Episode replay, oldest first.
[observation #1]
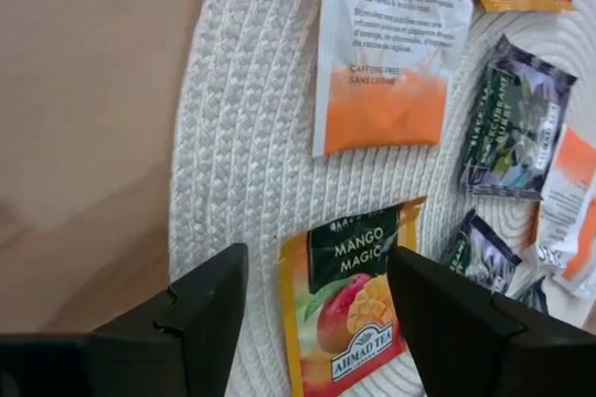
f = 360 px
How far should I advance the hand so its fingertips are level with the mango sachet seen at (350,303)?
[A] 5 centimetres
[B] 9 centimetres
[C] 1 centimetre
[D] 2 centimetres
[D]

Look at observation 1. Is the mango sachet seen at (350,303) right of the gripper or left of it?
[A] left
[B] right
[B]

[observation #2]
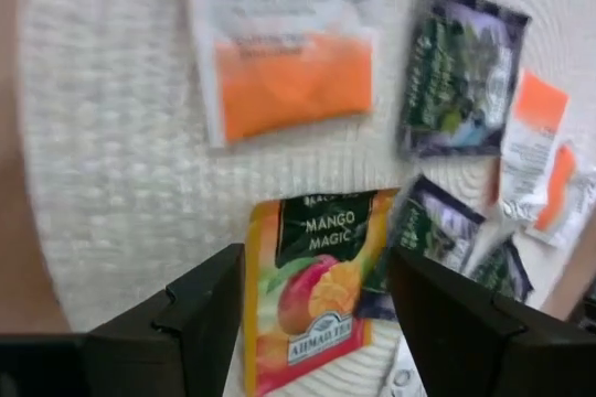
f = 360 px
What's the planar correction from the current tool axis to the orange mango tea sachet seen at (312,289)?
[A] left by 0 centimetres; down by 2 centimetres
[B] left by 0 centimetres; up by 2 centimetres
[A]

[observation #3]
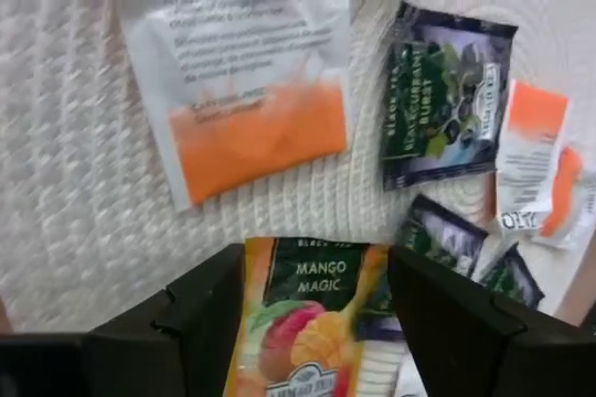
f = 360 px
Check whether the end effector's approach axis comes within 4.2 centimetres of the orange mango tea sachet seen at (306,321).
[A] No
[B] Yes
[B]

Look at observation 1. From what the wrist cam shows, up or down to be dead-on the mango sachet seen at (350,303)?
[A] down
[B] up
[A]

